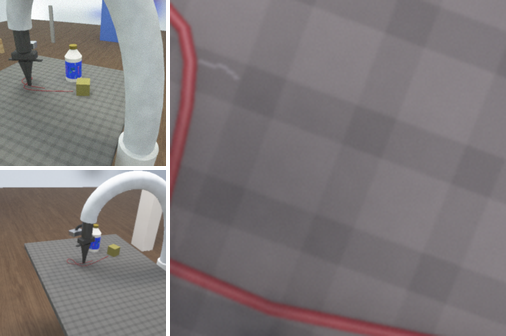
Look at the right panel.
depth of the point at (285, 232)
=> That's 13.8 cm.
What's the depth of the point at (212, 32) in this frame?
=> 12.9 cm, roughly.
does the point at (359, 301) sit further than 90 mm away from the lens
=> Yes
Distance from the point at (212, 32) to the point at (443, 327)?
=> roughly 9.1 cm
